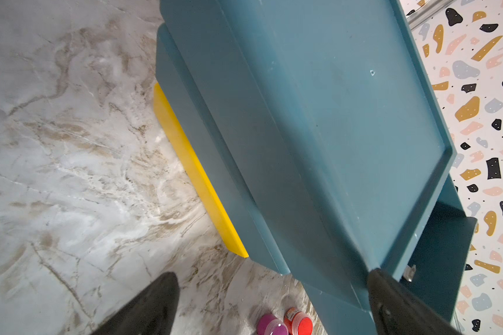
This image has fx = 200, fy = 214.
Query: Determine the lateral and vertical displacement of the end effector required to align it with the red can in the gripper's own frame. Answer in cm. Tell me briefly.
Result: Approximately 3.8 cm to the right and 23.2 cm down.
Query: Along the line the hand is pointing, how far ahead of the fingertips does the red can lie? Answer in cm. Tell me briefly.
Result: Looks like 10.1 cm.
